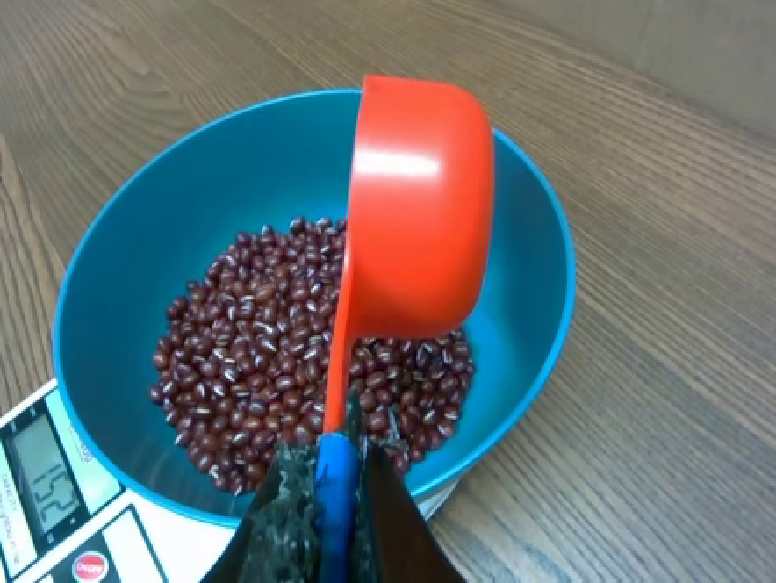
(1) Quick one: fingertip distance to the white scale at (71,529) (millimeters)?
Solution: 186 mm.
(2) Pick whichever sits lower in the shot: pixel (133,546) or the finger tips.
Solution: Pixel (133,546).
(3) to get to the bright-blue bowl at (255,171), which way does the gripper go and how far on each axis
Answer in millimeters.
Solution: Left by 43 mm; up by 5 mm; forward by 172 mm.
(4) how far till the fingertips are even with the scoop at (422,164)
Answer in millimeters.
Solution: 39 mm.
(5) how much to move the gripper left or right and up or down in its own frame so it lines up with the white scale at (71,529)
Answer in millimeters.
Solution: Left by 112 mm; down by 119 mm.
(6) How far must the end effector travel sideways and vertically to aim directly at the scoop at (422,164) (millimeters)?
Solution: Right by 14 mm; up by 42 mm.
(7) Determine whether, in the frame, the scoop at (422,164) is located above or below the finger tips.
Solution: Above.
